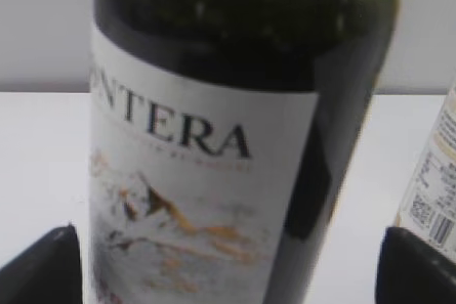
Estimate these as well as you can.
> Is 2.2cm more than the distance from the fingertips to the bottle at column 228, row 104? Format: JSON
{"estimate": false}
